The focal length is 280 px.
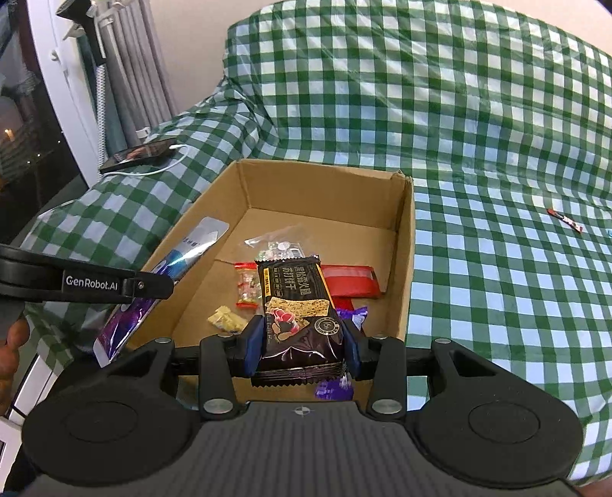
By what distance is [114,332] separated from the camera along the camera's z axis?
191mm

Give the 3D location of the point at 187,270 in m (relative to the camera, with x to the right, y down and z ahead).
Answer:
(-0.093, 0.011, 0.217)

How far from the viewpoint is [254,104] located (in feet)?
2.000

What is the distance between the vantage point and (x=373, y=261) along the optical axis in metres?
0.394

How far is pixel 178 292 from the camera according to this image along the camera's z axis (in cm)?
34.5

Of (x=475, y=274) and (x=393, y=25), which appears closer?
(x=475, y=274)

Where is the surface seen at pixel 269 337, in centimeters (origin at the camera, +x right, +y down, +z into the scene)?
(-1.6, 3.8, 12.8)

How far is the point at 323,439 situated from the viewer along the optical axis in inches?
1.86

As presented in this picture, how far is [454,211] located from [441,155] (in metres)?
0.161

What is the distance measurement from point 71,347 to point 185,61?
957 mm

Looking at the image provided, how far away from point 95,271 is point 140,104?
2.933 feet

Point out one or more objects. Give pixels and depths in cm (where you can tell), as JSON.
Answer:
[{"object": "black cracker pack", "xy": [297, 306], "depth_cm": 14.7}, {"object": "cardboard box", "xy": [406, 252]}, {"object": "red packet", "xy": [354, 280], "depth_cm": 35.3}, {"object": "green checked sofa cover", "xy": [478, 133], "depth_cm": 50.5}]

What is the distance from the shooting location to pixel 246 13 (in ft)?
2.023

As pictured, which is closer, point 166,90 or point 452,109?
point 452,109

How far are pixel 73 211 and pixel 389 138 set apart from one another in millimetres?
630

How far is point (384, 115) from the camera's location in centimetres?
55.8

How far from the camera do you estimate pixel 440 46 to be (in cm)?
43.0

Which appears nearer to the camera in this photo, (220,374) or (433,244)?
(220,374)
